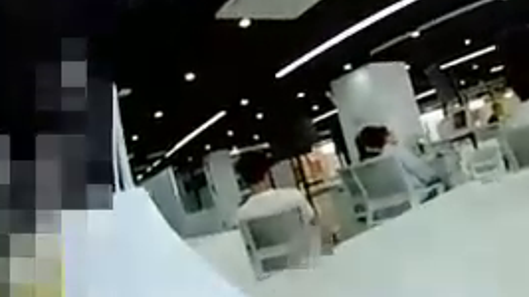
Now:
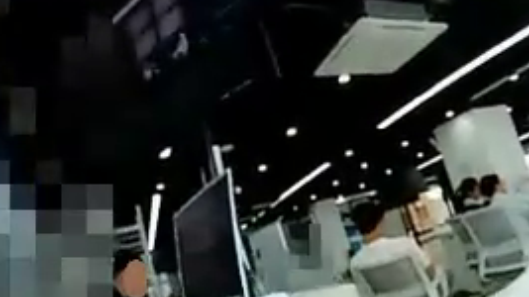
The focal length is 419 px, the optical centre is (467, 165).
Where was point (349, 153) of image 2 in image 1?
[245, 102]
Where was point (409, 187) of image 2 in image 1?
[302, 138]
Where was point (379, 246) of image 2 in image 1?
[267, 197]
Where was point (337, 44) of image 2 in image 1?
out of view
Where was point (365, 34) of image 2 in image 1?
out of view
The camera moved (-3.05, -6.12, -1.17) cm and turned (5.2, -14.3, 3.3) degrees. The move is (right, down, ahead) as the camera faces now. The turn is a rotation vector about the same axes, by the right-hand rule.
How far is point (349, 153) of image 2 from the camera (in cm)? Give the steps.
Same point in image 1: (245, 102)
Lens distortion: too large to triangulate
Depth by eye ≈ 512.8 cm
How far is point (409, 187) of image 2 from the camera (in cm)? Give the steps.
Same point in image 1: (302, 138)
Lens distortion: too large to triangulate
Depth by eye ≈ 521.1 cm
